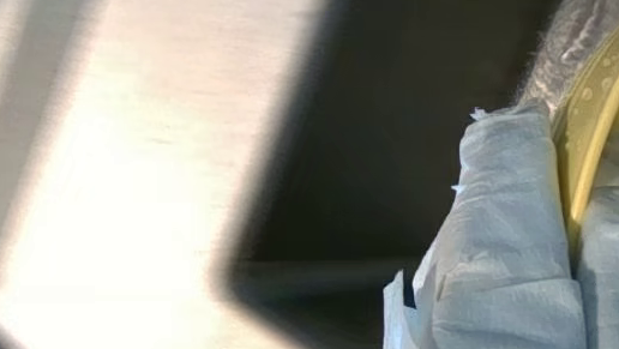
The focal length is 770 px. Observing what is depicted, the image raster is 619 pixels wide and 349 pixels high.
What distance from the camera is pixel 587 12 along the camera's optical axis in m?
0.530

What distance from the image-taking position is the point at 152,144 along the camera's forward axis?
43.6cm

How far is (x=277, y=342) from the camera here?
1.231ft

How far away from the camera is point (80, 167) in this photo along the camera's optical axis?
469 millimetres

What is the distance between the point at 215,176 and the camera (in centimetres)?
40.7

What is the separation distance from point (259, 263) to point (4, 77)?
178mm

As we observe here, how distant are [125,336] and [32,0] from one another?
18.8 cm

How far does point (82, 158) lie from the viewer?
1.542ft

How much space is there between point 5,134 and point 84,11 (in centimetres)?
8.2

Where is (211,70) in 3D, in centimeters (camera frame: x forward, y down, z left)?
(41.7, -5.3, 4.7)

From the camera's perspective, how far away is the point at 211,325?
0.399 m

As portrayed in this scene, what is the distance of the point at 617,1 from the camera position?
51.4cm

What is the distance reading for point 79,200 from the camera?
467mm

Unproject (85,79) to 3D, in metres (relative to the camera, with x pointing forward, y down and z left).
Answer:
(0.474, -0.053, 0.122)

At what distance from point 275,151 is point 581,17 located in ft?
0.886

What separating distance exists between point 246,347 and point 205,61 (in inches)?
5.77

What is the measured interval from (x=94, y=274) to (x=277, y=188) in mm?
120

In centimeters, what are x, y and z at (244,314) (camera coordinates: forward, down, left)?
(38.8, 6.8, 2.9)
